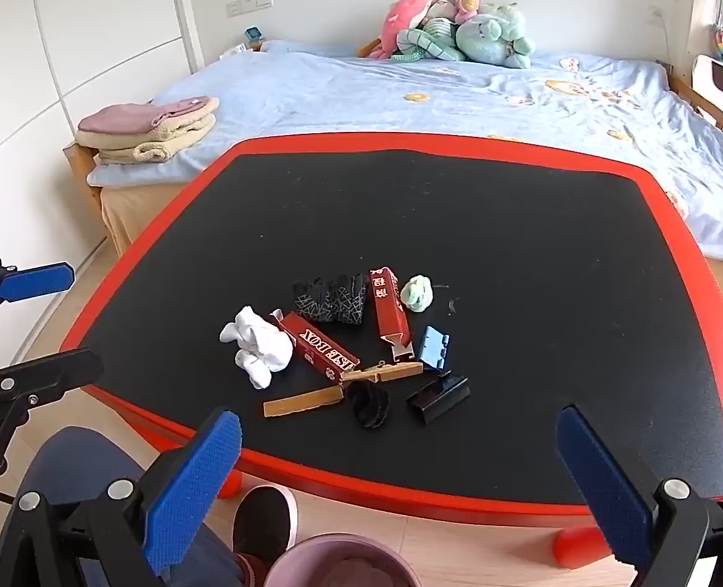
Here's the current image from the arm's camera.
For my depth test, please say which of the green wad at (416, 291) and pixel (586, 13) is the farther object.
Pixel (586, 13).
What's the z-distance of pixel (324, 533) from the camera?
595 mm.
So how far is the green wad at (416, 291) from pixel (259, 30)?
1853 mm.
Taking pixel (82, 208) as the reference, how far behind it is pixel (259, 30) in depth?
248 mm.
